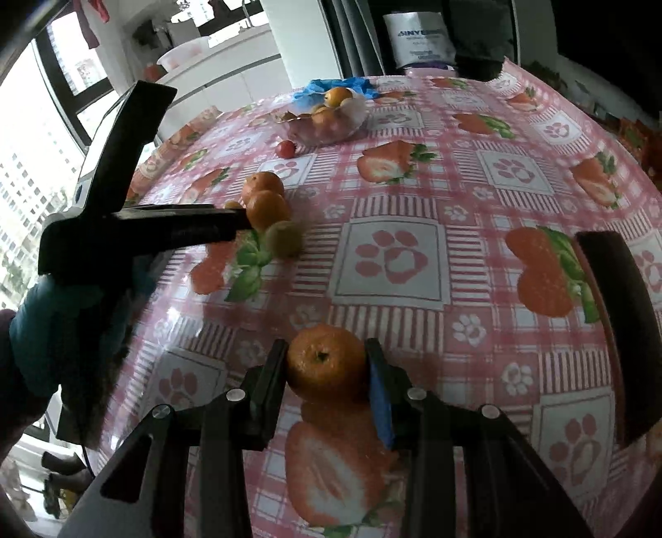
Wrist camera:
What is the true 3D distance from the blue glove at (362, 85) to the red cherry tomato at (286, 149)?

0.286 m.

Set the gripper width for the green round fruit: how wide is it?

0.028 m.

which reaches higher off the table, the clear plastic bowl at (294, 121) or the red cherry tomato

The clear plastic bowl.

